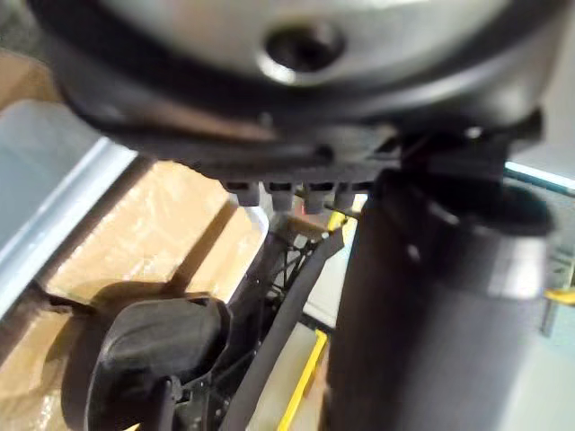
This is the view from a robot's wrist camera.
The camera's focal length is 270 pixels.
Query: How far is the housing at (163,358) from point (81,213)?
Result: 0.243 m
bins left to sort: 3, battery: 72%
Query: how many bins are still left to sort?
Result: there are 3 bins left to sort.
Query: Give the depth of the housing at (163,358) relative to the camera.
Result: 0.391 m
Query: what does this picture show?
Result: it's a close-up of dark mechanical parts, with brown shiny-covered surfaces, a rounded black object and bits of yellow behind them.
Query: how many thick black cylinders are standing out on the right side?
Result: there's one thick black cylinder on the right.
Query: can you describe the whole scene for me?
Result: a big dark rounded piece of equipment with a shiny metal face fills the top of the view, with a thick black cylinder on the right. below and to the left there are brown surfaces with a shiny covering, a rounded black object and a long dark bar. some yellow strips and pale surfaces show in the background.
